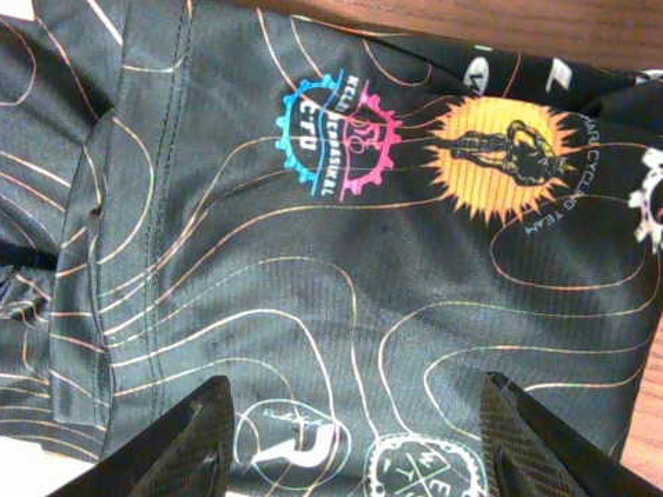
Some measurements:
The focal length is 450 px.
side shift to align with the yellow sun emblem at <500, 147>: right 4.3 cm
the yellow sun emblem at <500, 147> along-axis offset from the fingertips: 6.1 cm
